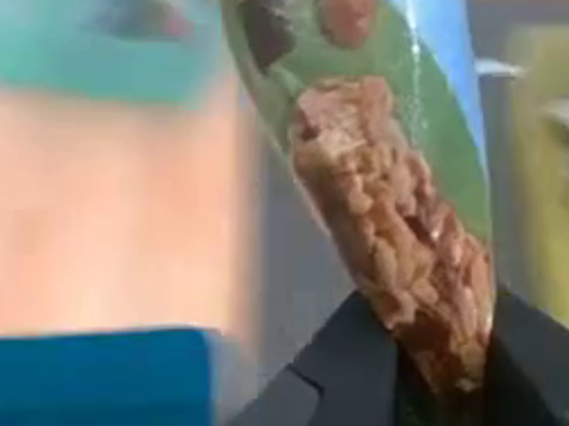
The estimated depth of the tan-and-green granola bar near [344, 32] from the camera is 84 mm.
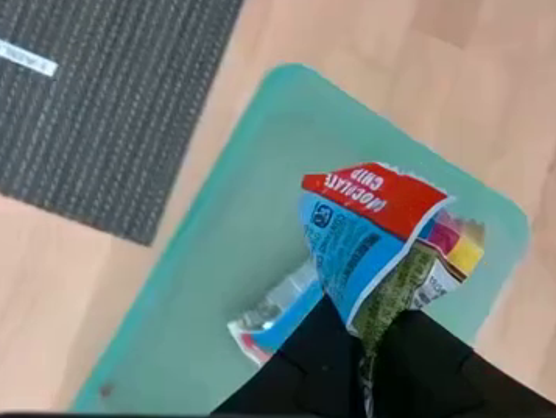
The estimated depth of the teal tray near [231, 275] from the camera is 342 mm.
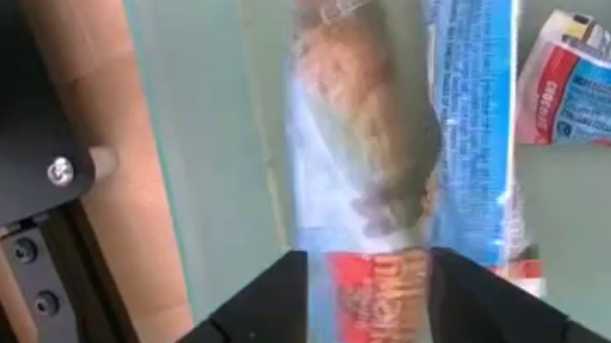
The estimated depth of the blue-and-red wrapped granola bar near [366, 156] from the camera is 152 mm.
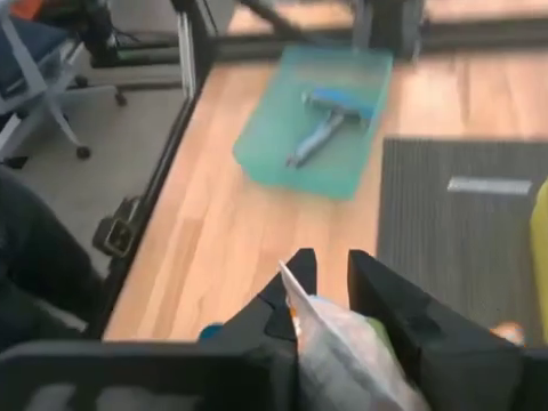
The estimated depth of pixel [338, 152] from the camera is 578 mm.
